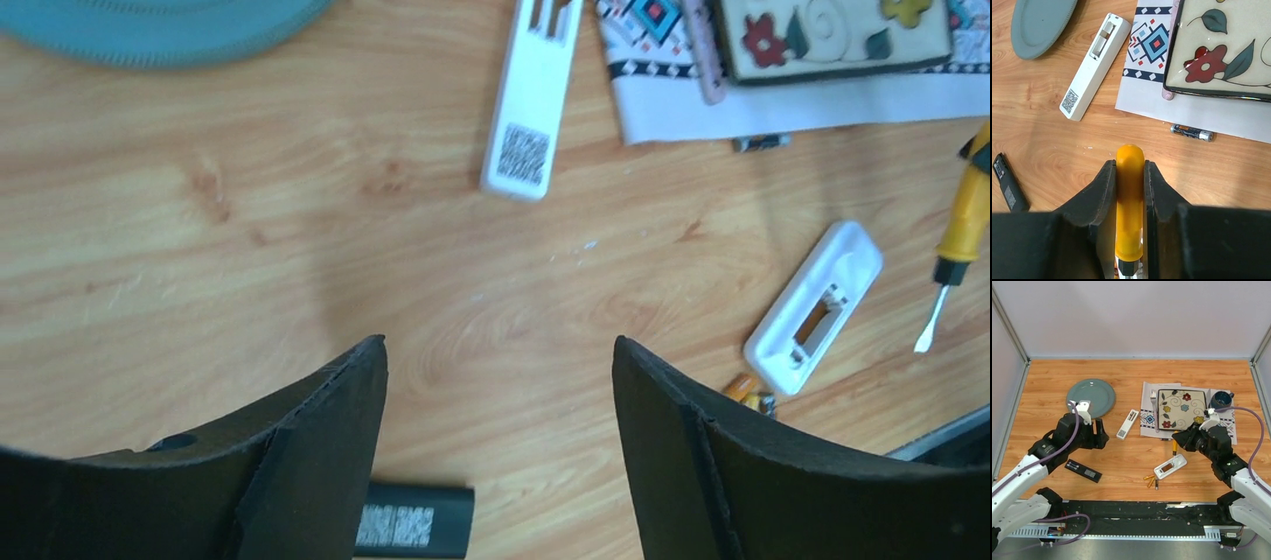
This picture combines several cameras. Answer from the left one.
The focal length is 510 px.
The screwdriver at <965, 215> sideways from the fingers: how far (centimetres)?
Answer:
Right by 24.0 centimeters.
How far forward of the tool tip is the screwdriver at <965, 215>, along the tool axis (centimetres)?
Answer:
About 11.1 centimeters.
